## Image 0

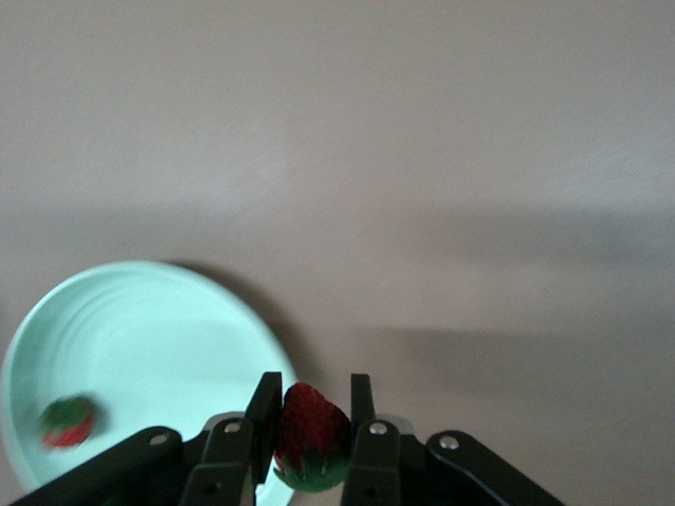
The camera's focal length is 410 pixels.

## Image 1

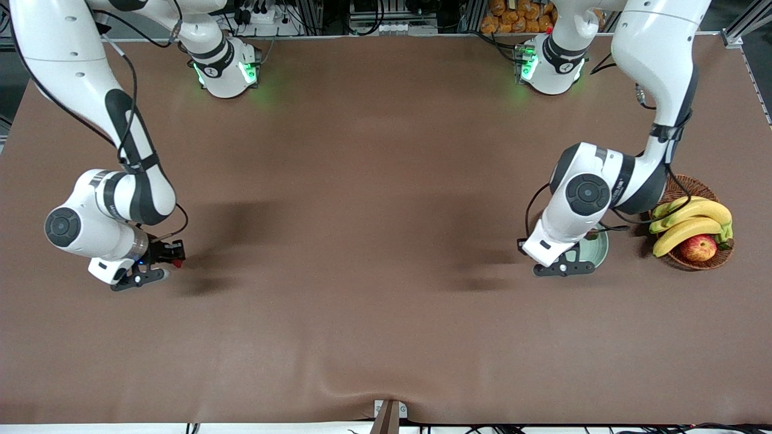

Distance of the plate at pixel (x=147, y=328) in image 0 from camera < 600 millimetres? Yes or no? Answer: yes
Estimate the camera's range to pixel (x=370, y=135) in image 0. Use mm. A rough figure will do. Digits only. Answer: 234
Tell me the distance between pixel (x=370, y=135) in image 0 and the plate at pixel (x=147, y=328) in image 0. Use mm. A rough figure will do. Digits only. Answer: 187
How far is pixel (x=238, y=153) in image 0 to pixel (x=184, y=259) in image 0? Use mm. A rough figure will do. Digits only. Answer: 76
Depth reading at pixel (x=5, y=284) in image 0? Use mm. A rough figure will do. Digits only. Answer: 279
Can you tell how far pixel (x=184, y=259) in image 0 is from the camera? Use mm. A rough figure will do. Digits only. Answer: 259
